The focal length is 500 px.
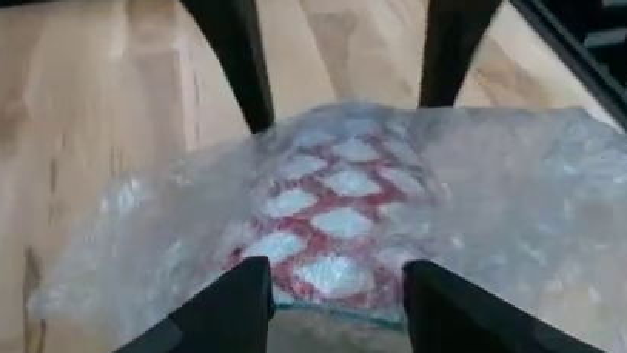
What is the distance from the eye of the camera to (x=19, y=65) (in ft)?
0.994

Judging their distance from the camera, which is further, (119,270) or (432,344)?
(119,270)

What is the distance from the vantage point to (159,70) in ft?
0.963

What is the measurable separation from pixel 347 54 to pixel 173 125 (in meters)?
0.108

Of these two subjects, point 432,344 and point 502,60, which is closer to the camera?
point 432,344

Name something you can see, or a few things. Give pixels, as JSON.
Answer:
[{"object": "bubble wrap", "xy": [539, 221]}]

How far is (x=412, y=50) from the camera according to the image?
11.61 inches

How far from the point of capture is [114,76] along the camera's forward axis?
0.291m

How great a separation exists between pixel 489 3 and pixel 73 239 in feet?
0.620

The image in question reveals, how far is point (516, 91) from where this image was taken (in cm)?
27.0

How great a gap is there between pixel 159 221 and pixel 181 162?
3.6cm

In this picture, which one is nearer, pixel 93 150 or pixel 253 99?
pixel 253 99

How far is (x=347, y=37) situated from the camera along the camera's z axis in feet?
1.003

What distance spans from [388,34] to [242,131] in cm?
11.5

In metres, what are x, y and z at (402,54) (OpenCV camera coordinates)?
(0.051, -0.070, 0.292)

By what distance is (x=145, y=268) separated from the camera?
0.660ft

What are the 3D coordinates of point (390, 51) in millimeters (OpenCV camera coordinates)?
(45, -72, 295)

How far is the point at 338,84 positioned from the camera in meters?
0.277
